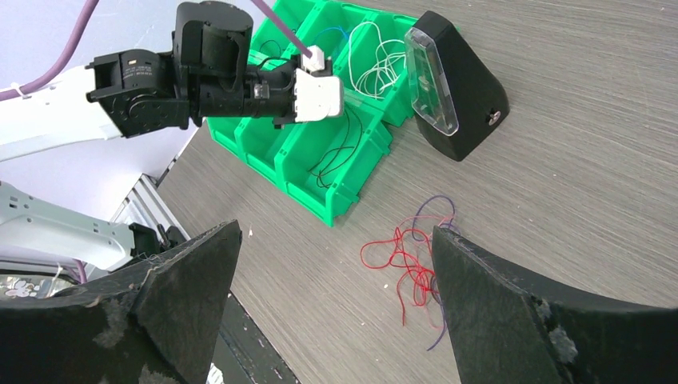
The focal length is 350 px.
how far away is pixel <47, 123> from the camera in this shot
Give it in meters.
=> 0.324 meters or so.
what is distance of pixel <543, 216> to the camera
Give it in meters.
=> I'd say 0.421 meters.
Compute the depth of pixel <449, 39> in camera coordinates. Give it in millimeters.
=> Roughly 342 millimeters.
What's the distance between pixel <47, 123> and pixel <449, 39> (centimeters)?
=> Straight line: 39.6 centimeters.
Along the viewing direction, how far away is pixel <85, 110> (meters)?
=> It's about 0.323 meters away.
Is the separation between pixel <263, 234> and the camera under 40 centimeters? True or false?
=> false
